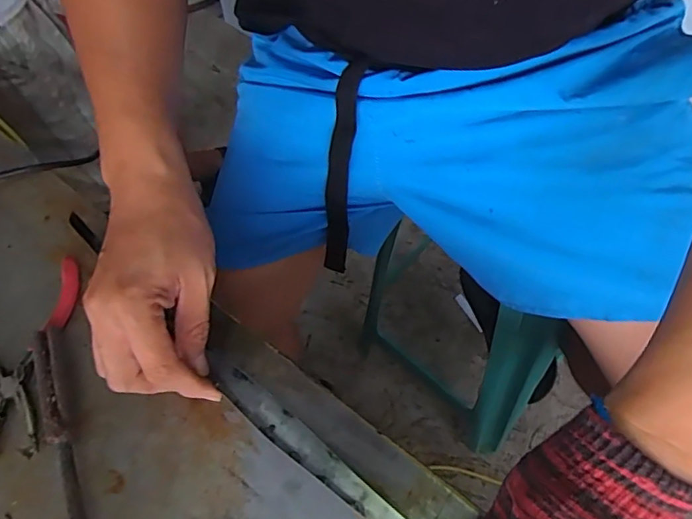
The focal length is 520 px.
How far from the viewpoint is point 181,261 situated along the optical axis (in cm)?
32.5

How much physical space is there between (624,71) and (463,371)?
84.4 cm

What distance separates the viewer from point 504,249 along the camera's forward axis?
1.435ft

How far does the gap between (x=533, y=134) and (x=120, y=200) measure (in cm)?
30.9

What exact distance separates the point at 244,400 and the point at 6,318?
20.8 cm

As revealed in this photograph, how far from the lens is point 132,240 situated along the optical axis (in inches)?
12.66

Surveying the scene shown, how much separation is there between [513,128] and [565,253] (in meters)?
0.110

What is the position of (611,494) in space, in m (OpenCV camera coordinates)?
(0.130, 0.115, 0.250)

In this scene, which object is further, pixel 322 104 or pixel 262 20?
pixel 262 20

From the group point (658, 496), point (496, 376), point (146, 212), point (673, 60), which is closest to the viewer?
point (658, 496)

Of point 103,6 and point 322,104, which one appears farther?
point 322,104

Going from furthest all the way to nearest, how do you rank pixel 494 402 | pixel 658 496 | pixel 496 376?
1. pixel 494 402
2. pixel 496 376
3. pixel 658 496

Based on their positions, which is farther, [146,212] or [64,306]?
[64,306]

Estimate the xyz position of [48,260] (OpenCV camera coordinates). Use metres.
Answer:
(-0.252, 0.001, 0.451)

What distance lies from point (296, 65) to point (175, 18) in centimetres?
11.3

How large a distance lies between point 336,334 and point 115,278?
35.54 inches

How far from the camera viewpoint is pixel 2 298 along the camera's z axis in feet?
1.433

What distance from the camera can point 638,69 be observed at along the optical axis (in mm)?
369

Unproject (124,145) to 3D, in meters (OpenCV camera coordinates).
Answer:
(-0.140, -0.073, 0.338)

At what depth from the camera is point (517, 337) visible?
655 millimetres

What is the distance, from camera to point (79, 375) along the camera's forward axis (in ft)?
1.294

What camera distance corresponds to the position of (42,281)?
44.3cm

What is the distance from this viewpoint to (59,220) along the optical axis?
18.37 inches
